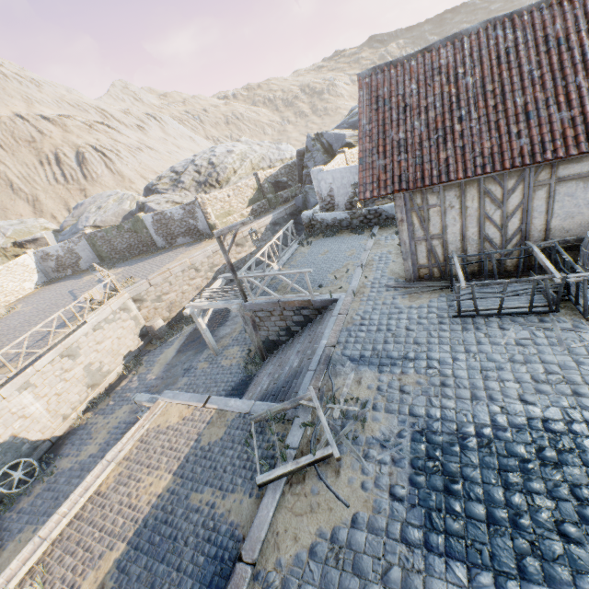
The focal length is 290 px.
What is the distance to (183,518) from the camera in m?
5.14

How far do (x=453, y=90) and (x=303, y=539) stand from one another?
1039 centimetres

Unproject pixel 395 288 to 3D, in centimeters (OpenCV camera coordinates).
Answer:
(320, -19, 935)

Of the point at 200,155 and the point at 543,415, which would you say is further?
the point at 200,155

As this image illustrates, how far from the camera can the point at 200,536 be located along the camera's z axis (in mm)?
4816

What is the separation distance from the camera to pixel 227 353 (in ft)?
48.9

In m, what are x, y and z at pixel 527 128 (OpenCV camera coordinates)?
(5.34, -3.81, 6.75)

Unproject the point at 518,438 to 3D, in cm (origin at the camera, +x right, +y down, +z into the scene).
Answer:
(352, 226, 462)

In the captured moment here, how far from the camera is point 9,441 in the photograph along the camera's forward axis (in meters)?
11.6

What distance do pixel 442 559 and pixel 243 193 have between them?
83.8 feet

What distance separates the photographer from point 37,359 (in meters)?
13.0

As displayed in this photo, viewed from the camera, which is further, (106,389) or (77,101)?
(77,101)

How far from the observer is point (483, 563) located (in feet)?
11.7

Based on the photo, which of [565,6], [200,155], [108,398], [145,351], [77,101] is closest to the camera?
[565,6]

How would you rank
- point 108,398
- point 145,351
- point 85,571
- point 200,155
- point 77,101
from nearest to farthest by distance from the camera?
point 85,571 → point 108,398 → point 145,351 → point 200,155 → point 77,101

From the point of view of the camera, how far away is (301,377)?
7426 millimetres

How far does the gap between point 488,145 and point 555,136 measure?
123cm

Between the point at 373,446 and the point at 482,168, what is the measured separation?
264 inches

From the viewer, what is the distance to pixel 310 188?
23438 mm

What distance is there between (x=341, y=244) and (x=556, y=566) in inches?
472

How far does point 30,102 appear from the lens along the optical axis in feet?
203

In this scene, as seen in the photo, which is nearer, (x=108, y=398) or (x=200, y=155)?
(x=108, y=398)

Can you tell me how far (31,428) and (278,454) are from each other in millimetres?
13147
